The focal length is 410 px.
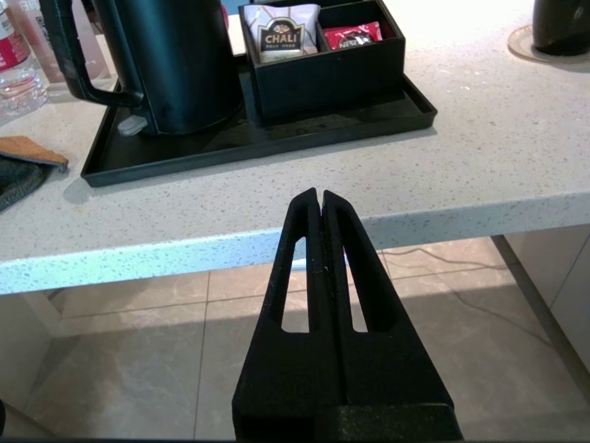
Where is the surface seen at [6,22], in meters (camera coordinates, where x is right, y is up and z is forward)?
(-0.372, 0.256, 0.518)

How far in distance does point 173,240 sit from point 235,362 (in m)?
0.941

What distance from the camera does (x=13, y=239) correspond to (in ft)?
1.221

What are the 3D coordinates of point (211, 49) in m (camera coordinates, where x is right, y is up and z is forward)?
(-0.090, 0.184, 0.440)

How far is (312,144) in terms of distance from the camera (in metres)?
0.429

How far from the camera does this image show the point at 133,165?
40.9cm

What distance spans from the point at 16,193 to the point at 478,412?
1.111 metres

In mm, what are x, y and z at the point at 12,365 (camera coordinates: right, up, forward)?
(-809, -411, 1141)

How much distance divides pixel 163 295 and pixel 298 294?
0.466 m

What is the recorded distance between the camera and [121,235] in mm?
362

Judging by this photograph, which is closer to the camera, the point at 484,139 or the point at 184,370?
the point at 484,139

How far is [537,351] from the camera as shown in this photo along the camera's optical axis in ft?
3.738

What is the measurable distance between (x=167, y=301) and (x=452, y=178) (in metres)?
1.193

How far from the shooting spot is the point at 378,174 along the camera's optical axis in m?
0.391

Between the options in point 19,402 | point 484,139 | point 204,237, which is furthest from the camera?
point 19,402

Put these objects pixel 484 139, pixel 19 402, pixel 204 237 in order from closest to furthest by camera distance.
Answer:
pixel 204 237, pixel 484 139, pixel 19 402

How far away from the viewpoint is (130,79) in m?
0.429

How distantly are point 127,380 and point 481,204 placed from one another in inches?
46.28

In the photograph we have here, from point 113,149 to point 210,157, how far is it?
0.129 meters

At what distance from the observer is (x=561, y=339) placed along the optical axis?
3.798ft

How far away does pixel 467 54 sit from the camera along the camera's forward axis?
1.815ft

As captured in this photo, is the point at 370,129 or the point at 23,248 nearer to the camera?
the point at 23,248

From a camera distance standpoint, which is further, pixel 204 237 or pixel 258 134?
pixel 258 134
